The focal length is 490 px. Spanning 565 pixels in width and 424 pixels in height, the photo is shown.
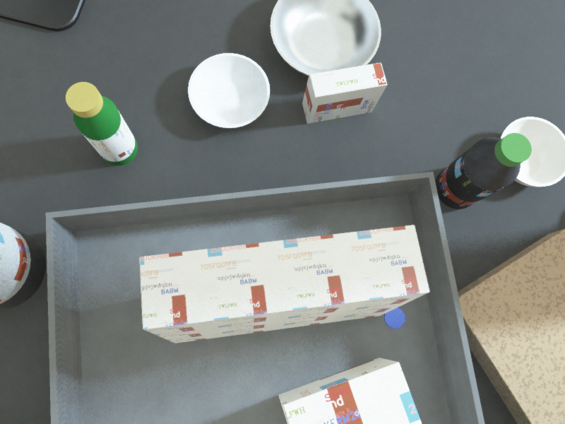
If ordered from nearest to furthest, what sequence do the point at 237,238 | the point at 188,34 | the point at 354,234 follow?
the point at 354,234, the point at 237,238, the point at 188,34

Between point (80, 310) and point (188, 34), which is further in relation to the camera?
point (188, 34)

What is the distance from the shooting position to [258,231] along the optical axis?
57.4 centimetres

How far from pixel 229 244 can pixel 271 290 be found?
0.183 metres

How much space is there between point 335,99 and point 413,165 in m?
0.132

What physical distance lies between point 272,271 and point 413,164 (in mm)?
290

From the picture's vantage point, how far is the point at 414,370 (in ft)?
1.806

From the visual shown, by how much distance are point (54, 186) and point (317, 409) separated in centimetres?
38.2

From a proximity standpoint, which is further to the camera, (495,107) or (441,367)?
(495,107)

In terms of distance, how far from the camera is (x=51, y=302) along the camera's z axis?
1.545ft

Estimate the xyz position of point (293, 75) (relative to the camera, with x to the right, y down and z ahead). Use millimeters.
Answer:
(14, -173, 626)

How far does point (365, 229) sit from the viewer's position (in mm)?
583

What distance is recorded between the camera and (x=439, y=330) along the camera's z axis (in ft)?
1.784

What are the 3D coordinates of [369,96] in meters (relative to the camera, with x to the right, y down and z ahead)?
(0.101, -0.133, 0.571)

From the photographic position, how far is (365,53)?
61.8 cm

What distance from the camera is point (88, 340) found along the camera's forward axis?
53.4 cm

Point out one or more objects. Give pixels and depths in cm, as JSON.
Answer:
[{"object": "bottle", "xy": [101, 124], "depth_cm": 48.2}, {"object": "bowl", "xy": [229, 90], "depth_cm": 61.0}]

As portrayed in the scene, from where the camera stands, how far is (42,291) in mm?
545
